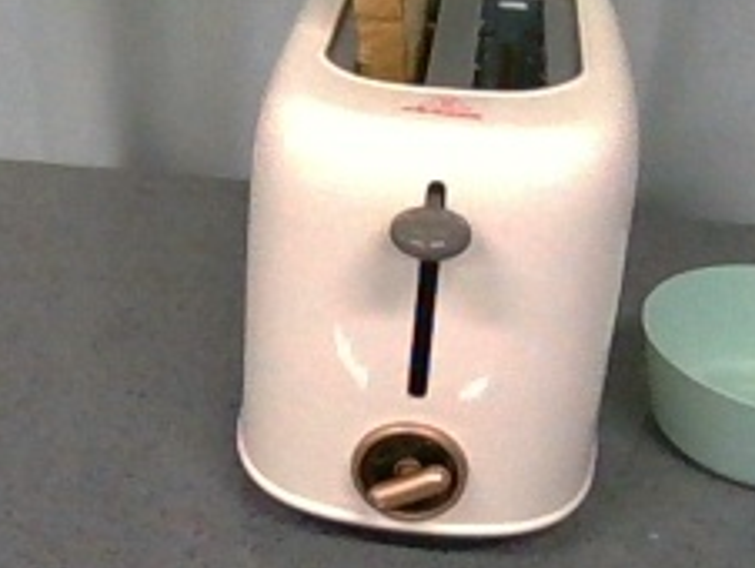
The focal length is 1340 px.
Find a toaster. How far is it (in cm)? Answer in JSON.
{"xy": [439, 218], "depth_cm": 39.2}
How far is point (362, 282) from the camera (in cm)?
42.5
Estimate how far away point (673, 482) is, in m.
0.526
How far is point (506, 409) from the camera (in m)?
0.440
